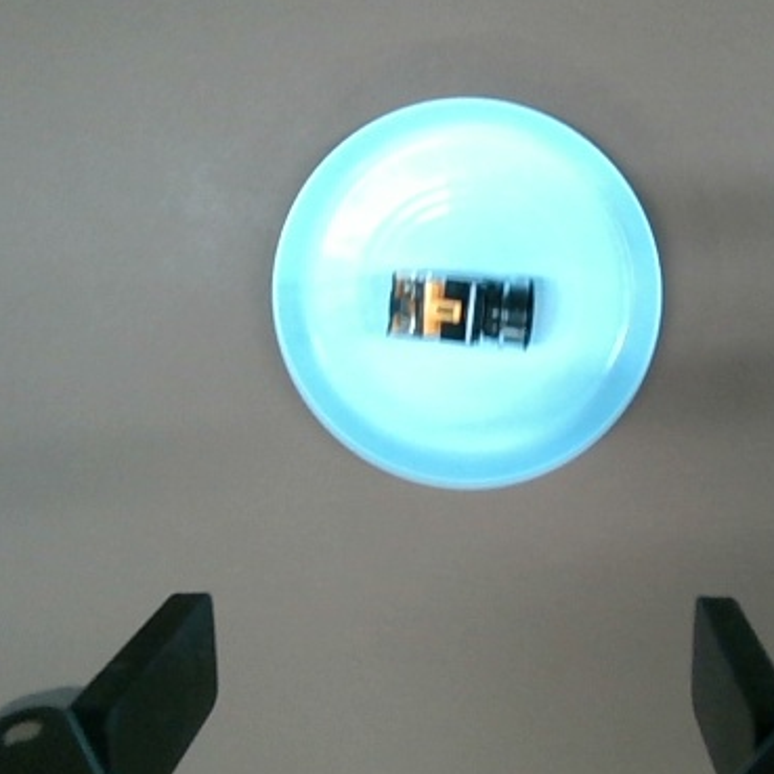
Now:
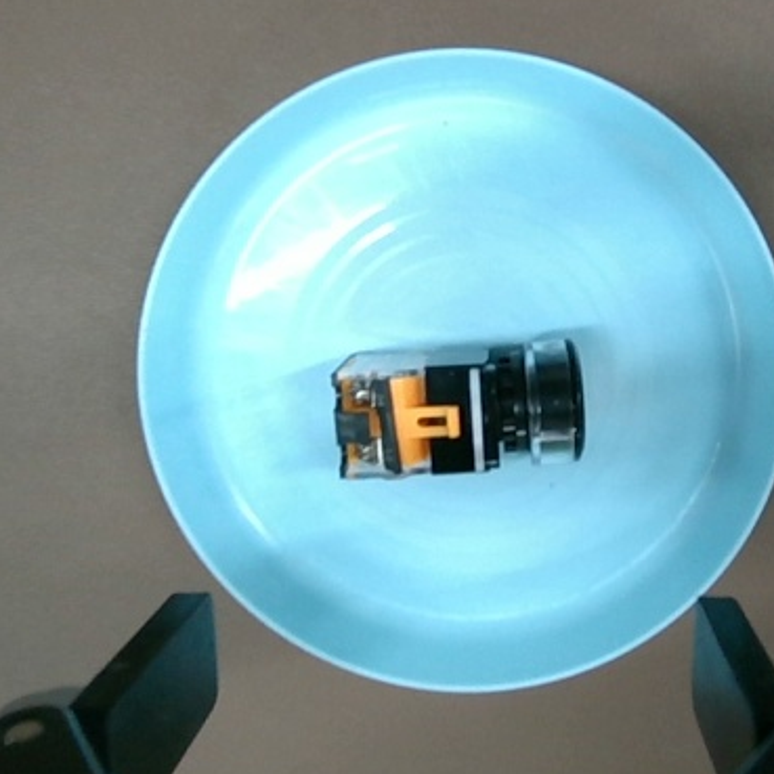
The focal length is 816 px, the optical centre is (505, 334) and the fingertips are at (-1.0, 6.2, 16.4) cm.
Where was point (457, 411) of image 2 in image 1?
[460, 306]
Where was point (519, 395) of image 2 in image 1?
[497, 305]
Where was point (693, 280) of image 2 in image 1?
[612, 260]
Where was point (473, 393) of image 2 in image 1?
[471, 297]
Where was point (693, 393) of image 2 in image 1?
[600, 329]
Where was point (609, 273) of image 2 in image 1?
[563, 247]
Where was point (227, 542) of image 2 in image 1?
[308, 370]
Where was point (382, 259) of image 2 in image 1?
[430, 215]
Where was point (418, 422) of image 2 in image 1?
[437, 309]
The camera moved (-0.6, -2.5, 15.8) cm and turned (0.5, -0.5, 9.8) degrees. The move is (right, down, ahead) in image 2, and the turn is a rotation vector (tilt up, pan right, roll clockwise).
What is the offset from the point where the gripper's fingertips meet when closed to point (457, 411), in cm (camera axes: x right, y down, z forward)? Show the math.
In image 1: (460, 306)
Lens distortion: small
Without the rotation = (460, 306) rotated by (-0.5, 0.5, -9.8) degrees = (464, 321)
Parallax in y = 321 − 411 = -90 px
Pixels from centre = 321 − 334 = -13 px
Depth = (focal length × move down − pixels from centre × move ahead) ÷ parallax = (816 × (-2.5) − (-13) × 15.8) ÷ (-90) = (-2040 − (-205.4)) ÷ (-90) = -1834.6 ÷ (-90) = 20.4 cm
Right of the camera = (x − centre x) × depth ÷ focal length = (457 − 505) × 20.4 ÷ 816 = -1.2 cm
Down from the camera = (y − centre y) × depth ÷ focal length = (411 − 334) × 20.4 ÷ 816 = 1.9 cm
Offset = (right, down, depth) − fingertips = (-1.2, 1.9, 20.4) − (-1.0, 6.2, 16.4) = (-0.2, -4.3, 4.0) cm
Between the fingers? no
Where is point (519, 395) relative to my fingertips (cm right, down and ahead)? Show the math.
In image 1: (497, 305)
Lens distortion: small
Without the rotation = (497, 305) rotated by (-0.5, 0.5, -9.8) degrees = (500, 313)
Parallax in y = 313 − 395 = -82 px
Pixels from centre = 313 − 334 = -21 px
Depth = (focal length × move down − pixels from centre × move ahead) ÷ parallax = (816 × (-2.5) − (-21) × 15.8) ÷ (-82) = (-2040 − (-331.8)) ÷ (-82) = -1708.2 ÷ (-82) = 20.8 cm
Right of the camera = (x − centre x) × depth ÷ focal length = (519 − 505) × 20.8 ÷ 816 = 0.4 cm
Down from the camera = (y − centre y) × depth ÷ focal length = (395 − 334) × 20.8 ÷ 816 = 1.6 cm
Offset = (right, down, depth) − fingertips = (0.4, 1.6, 20.8) − (-1.0, 6.2, 16.4) = (1.4, -4.6, 4.4) cm
Between the fingers? no
